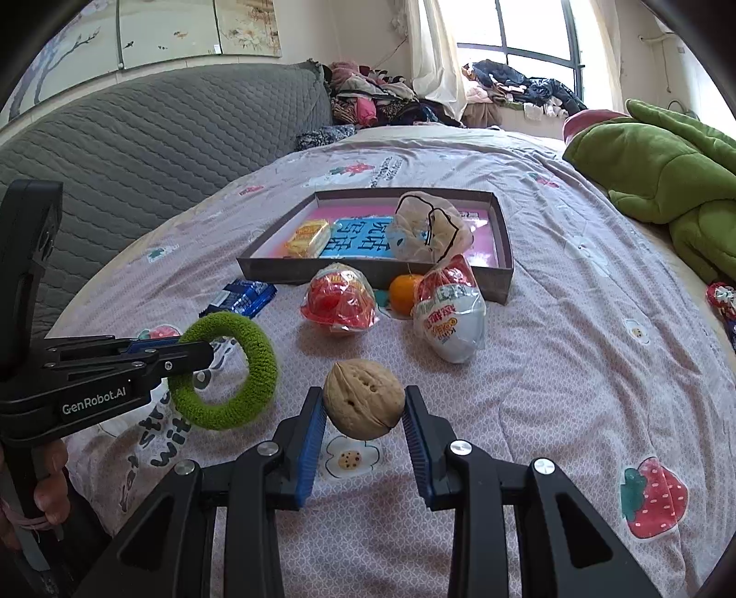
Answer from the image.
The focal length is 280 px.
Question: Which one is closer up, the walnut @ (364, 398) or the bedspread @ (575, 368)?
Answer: When the walnut @ (364, 398) and the bedspread @ (575, 368) are compared by distance to the camera, the closer is the walnut.

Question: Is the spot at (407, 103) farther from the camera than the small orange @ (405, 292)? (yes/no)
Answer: Yes.

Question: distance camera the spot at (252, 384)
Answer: Measured from the camera, the spot at (252, 384) is 5.8 in away.

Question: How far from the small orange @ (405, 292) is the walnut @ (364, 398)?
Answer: Taking depth into account, the walnut @ (364, 398) and the small orange @ (405, 292) are 5.4 in apart.

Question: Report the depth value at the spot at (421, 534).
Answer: The z-distance from the camera to the spot at (421, 534) is 4.4 in.

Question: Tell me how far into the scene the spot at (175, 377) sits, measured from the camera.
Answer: The spot at (175, 377) lies at roughly 5.5 in from the camera.

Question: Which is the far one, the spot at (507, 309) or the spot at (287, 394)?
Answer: In terms of distance to the camera, between the spot at (507, 309) and the spot at (287, 394) the larger belongs to the spot at (507, 309).

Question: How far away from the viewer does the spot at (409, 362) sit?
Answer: The distance between the lens and the spot at (409, 362) is 7.5 in.

